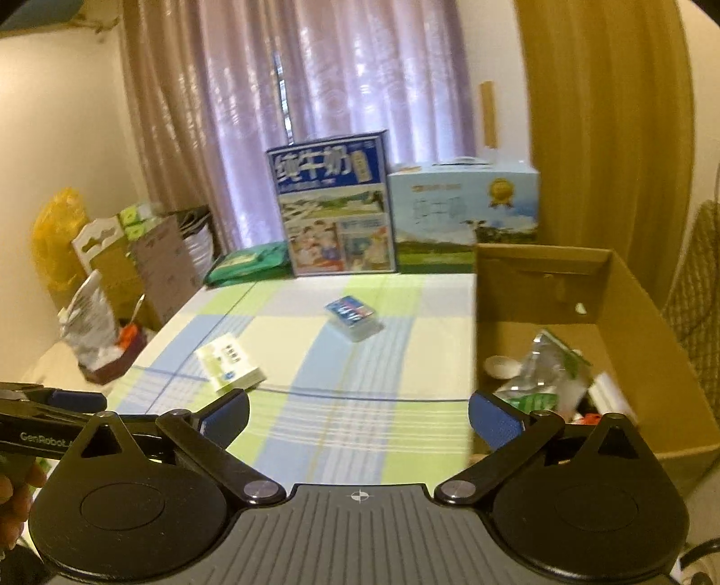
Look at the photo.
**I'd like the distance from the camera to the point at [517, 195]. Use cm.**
52.5 centimeters

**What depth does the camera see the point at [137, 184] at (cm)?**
164.7 centimeters

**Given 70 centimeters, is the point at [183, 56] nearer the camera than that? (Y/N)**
N

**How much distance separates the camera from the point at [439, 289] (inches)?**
23.7 inches

